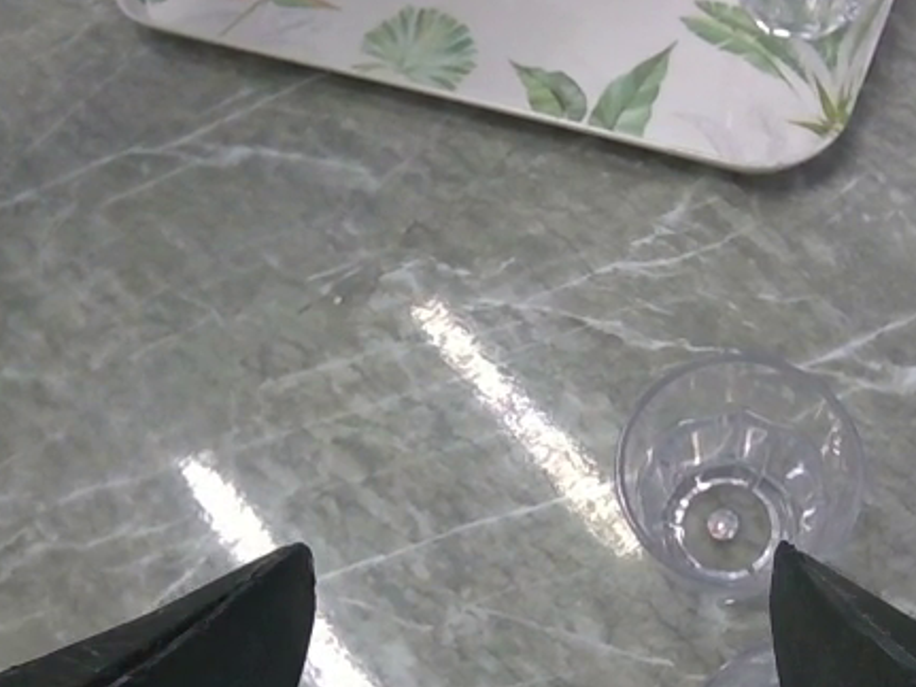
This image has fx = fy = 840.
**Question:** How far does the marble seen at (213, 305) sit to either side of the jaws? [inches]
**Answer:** 7.2 left

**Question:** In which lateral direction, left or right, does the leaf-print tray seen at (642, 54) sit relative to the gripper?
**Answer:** right

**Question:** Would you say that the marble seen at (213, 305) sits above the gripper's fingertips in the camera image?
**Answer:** yes

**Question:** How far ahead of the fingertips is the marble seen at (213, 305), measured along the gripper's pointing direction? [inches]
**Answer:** 10.4

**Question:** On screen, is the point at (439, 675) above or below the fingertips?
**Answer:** below

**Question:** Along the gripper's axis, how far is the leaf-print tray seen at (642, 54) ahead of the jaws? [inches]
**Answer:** 14.7

